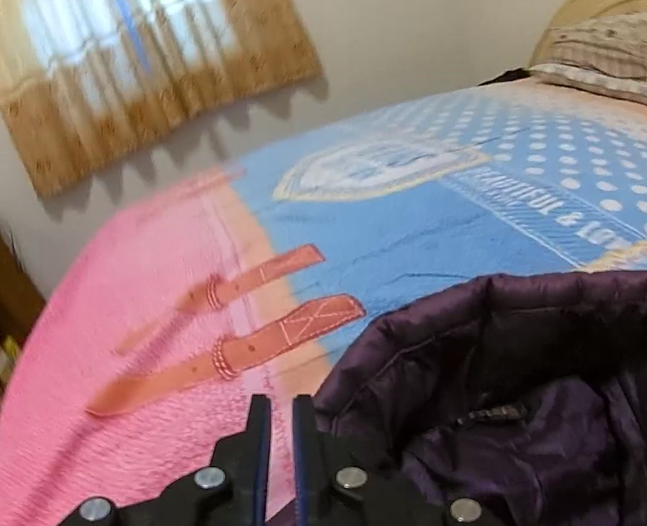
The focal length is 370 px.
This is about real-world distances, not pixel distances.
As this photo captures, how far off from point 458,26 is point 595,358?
2200 millimetres

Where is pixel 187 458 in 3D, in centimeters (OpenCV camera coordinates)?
(-10.3, 14.9, 24.3)

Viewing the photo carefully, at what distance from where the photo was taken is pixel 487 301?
0.619 feet

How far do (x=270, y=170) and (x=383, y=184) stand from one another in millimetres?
308

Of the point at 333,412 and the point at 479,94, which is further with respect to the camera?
the point at 479,94

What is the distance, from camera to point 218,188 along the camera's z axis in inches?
31.02

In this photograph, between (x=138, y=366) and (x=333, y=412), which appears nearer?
(x=333, y=412)

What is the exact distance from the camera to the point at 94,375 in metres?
0.347

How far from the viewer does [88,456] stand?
251 mm

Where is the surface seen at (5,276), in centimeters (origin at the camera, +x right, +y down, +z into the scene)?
(-151.6, 0.5, 130.8)

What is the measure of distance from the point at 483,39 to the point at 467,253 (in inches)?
77.29

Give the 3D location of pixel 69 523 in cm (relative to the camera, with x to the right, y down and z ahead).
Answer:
(-5.2, 5.3, 4.9)

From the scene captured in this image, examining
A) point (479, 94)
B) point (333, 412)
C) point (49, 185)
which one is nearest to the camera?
point (333, 412)

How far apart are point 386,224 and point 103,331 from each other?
1.296 ft

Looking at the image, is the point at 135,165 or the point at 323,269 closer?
the point at 323,269

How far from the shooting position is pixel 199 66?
144.2 cm

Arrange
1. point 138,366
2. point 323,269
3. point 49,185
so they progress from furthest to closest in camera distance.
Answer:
point 49,185 > point 323,269 > point 138,366

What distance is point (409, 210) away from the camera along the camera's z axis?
48.9cm

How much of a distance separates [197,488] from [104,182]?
6.100 feet

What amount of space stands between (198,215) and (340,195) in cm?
28.5

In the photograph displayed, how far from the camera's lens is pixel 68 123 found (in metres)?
1.318

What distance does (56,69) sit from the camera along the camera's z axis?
1193 millimetres

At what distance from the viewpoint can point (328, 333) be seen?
333 mm
